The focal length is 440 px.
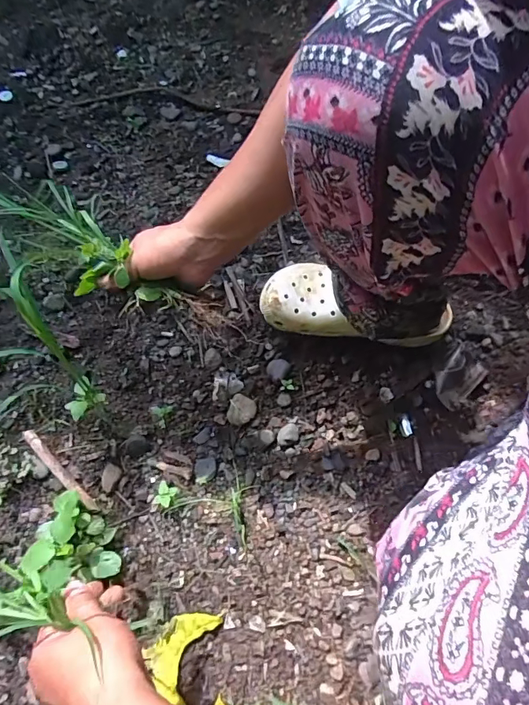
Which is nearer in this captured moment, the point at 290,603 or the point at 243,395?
the point at 290,603

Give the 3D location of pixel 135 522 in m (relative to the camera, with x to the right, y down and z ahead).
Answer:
(-0.166, 0.219, 0.563)

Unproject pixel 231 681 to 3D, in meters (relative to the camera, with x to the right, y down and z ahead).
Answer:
(-0.037, 0.368, 0.490)

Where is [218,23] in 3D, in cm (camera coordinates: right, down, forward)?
(-10.1, -72.3, 96.0)

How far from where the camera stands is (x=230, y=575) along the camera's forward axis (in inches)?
20.97

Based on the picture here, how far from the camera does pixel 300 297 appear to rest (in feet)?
1.952

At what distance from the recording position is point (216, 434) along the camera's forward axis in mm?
615

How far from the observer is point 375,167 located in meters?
0.226

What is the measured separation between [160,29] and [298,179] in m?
0.908

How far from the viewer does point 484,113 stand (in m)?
0.206

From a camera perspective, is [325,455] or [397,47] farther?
[325,455]

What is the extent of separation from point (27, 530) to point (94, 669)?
0.360 metres

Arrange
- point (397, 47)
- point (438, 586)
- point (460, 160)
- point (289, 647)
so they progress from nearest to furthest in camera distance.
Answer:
point (397, 47)
point (460, 160)
point (438, 586)
point (289, 647)

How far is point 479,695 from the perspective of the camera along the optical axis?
21.5 centimetres

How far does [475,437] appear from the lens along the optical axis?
59.1cm

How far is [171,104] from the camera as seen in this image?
33.84 inches

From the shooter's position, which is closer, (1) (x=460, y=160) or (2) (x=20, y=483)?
(1) (x=460, y=160)

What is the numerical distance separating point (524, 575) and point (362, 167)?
0.764 feet

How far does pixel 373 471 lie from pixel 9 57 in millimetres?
1090

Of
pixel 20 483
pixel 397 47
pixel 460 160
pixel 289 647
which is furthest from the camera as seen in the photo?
pixel 20 483

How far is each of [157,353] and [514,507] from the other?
51.8cm

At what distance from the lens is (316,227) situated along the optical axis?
31.4 centimetres

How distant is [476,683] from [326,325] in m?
0.432
